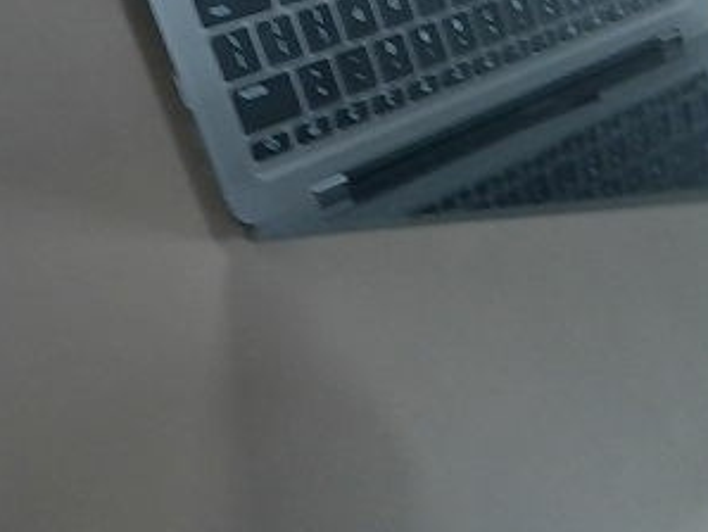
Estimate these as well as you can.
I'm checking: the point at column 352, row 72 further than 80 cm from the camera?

no

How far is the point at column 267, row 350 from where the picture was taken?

35.3 cm

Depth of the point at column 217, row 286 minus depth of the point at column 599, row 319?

-11.8 cm

